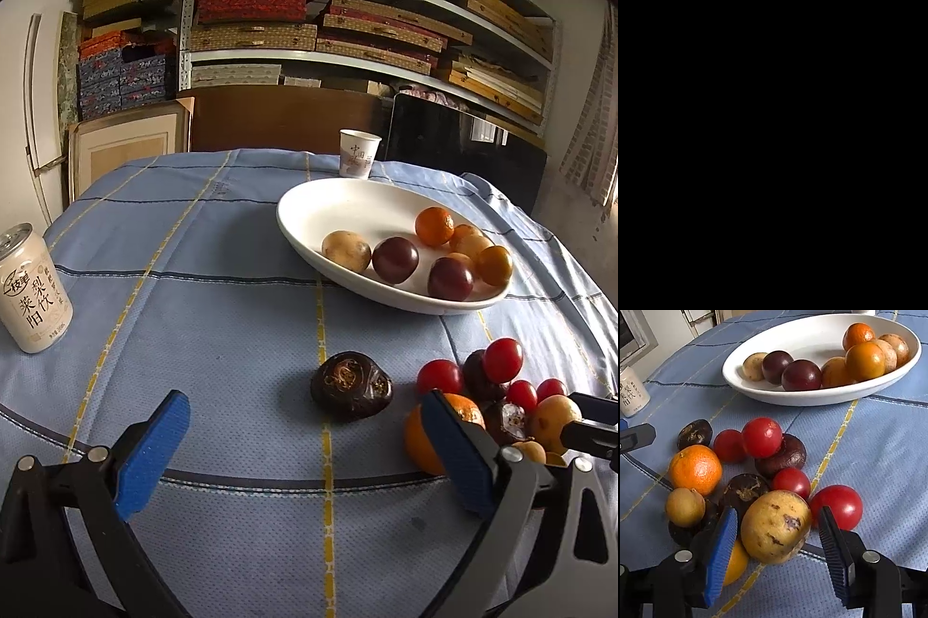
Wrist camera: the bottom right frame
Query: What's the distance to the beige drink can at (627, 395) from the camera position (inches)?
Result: 14.0in
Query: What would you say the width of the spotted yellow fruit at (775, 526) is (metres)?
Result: 0.036m
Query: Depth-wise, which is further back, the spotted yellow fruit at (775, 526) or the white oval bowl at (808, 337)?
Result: the white oval bowl
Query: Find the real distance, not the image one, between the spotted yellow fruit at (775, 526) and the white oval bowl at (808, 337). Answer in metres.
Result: 0.337m
